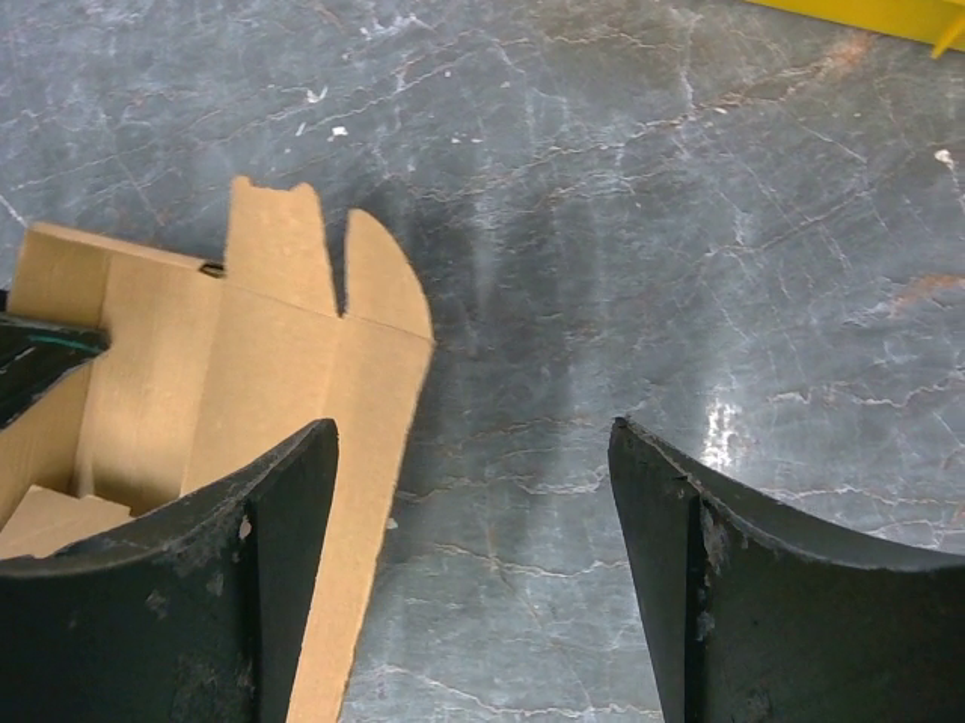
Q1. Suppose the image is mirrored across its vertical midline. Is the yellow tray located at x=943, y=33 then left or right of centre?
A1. left

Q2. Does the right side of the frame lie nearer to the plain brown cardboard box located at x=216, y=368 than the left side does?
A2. no

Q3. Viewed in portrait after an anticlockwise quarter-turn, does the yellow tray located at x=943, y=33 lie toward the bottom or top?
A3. top

